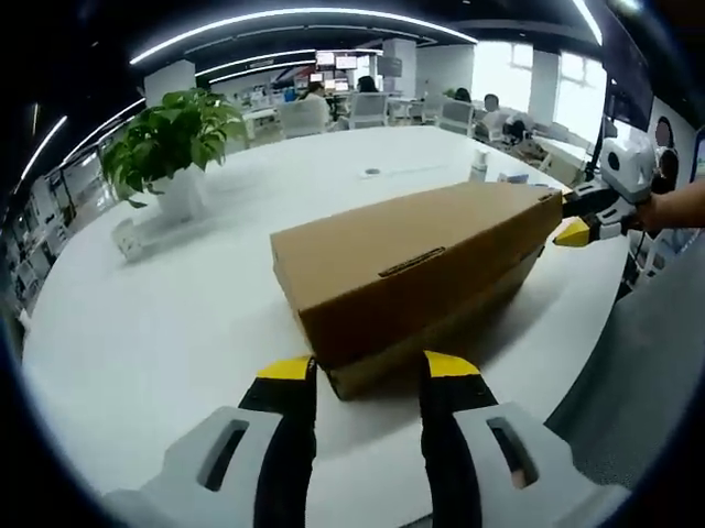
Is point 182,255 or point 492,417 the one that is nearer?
point 492,417

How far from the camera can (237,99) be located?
15.041ft

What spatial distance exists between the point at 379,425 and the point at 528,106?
5643 mm

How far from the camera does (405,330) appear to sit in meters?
0.12

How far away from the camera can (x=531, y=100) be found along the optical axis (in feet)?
9.97

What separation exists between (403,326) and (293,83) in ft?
22.70

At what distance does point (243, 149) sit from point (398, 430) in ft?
10.90

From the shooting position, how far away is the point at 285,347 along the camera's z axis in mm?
228

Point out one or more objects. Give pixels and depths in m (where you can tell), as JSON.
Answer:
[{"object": "white table", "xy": [154, 330]}, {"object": "potted plant", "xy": [171, 143]}, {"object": "brown cardboard shoe box", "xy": [419, 264], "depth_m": 0.108}, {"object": "small white cup", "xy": [127, 238]}]

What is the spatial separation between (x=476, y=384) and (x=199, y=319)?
12.34 inches

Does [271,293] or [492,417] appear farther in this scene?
[271,293]

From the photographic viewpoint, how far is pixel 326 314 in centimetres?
9.6

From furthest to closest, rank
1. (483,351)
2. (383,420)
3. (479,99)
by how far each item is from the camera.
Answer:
(479,99) → (483,351) → (383,420)

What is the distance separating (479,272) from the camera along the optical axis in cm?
13.7

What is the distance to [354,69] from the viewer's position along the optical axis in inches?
104.27

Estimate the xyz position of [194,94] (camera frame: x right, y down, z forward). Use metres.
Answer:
(-0.354, -0.342, 0.303)

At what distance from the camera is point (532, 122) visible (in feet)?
10.27

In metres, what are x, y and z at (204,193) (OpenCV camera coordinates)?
(-0.384, -0.153, 0.460)
